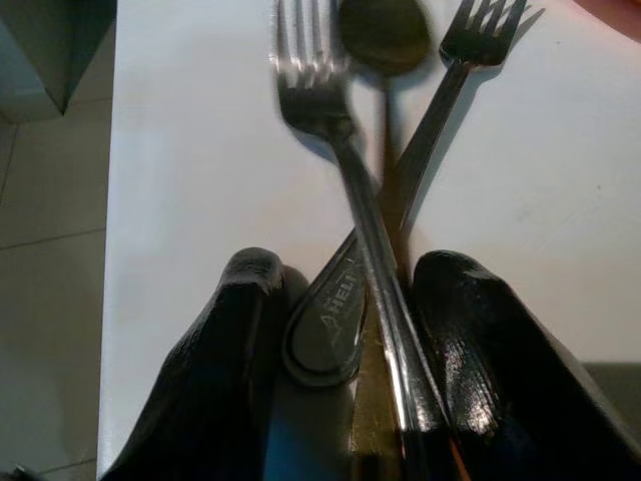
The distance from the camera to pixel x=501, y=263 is 0.10 m.
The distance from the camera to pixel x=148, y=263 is 0.11 m.
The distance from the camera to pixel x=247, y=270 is 0.09 m.
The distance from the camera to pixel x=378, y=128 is 0.13 m.
